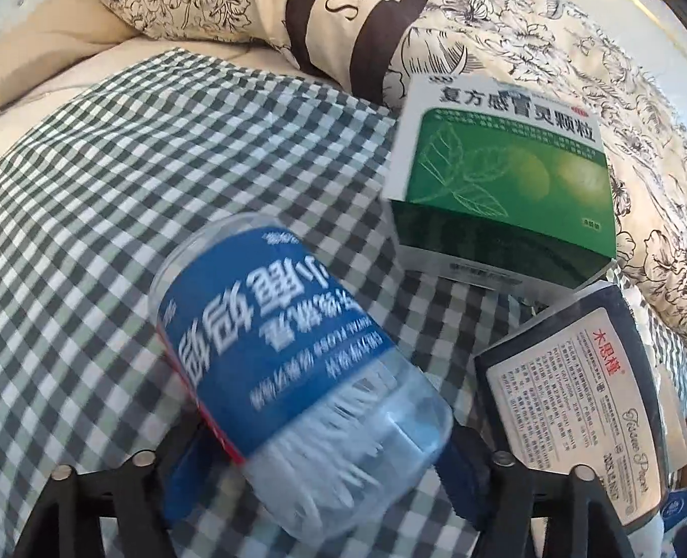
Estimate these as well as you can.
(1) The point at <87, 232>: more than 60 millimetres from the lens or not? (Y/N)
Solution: Y
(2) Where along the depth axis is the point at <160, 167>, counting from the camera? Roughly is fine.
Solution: 165 millimetres
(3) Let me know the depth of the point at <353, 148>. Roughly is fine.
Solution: 210 millimetres
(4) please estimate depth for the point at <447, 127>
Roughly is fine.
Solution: 107 millimetres
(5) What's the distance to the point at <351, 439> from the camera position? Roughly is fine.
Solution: 61 millimetres
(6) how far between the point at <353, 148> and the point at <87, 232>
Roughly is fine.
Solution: 180 millimetres
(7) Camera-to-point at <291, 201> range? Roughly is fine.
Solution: 172 millimetres
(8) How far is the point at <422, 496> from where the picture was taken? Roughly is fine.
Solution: 101 millimetres
